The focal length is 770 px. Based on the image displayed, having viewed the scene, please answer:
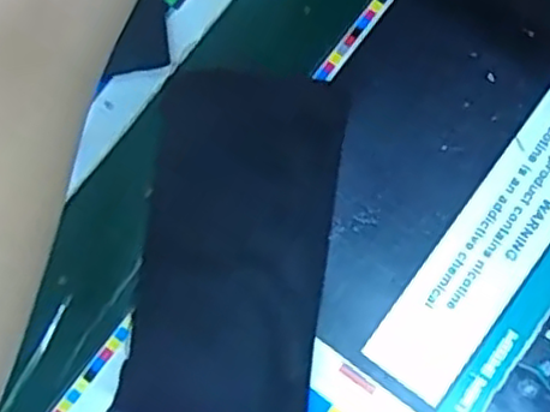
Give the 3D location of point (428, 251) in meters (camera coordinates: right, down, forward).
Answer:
(0.071, 0.021, 0.358)

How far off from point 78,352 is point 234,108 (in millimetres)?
135

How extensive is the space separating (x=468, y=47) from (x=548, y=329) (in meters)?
0.14

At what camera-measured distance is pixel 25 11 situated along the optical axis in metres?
0.26

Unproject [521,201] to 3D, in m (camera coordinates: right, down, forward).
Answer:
(0.116, -0.002, 0.358)

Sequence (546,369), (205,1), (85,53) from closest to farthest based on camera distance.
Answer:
(85,53) → (546,369) → (205,1)

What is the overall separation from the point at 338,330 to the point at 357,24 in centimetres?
14.9

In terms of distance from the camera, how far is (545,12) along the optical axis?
367 millimetres

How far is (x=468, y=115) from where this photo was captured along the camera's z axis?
36.3 cm

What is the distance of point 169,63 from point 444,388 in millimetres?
203

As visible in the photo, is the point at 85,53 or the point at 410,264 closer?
the point at 85,53

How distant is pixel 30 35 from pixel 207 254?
0.444 feet

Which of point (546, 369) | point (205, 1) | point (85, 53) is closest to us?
point (85, 53)

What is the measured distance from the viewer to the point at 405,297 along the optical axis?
35.5cm

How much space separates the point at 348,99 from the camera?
1.224 ft

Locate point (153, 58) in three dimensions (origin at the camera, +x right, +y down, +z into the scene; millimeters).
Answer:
(-60, -72, 381)

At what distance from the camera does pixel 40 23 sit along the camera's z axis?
269 millimetres

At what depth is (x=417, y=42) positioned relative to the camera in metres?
0.37

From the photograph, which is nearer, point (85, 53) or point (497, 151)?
point (85, 53)

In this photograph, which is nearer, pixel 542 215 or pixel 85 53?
pixel 85 53

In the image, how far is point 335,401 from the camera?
34.9cm

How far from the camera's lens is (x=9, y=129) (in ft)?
0.90

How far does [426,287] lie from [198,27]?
0.552 ft
